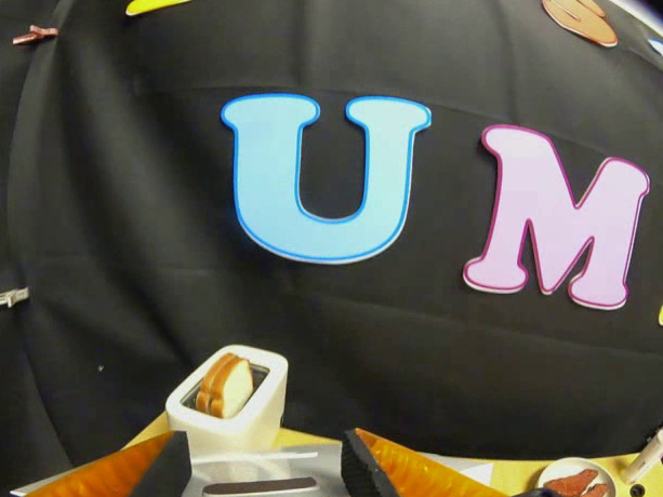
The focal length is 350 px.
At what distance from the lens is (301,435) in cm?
57.9

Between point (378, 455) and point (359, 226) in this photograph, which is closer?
point (378, 455)

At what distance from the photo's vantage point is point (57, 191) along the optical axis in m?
0.529

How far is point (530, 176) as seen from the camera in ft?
1.542

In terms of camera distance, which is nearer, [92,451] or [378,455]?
[378,455]

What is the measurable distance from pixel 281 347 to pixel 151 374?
32.6 cm

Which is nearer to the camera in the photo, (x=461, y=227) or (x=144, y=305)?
(x=461, y=227)

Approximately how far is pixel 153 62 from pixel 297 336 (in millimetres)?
620

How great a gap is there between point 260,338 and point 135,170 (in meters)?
0.407

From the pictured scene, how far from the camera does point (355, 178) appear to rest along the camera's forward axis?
50.5 cm

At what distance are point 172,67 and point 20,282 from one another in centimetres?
60.2

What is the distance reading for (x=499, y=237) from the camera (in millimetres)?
495

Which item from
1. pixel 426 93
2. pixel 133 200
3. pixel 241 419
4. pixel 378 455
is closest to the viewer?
pixel 378 455

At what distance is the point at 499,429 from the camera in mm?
545

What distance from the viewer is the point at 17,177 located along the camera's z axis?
1.606 feet

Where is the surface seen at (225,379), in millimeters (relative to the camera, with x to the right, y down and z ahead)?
(-130, 188, 392)

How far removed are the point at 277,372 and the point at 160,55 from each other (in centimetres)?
65.5

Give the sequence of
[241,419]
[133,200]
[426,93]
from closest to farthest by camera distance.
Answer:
[241,419], [426,93], [133,200]

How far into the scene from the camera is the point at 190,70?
0.482m

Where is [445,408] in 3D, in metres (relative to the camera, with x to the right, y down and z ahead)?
(0.227, 0.323, 0.555)

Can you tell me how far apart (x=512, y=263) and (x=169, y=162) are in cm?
58.4

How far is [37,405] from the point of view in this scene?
0.526 metres

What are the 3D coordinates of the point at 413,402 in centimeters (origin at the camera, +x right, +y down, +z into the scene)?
(16.2, 30.7, 56.0)
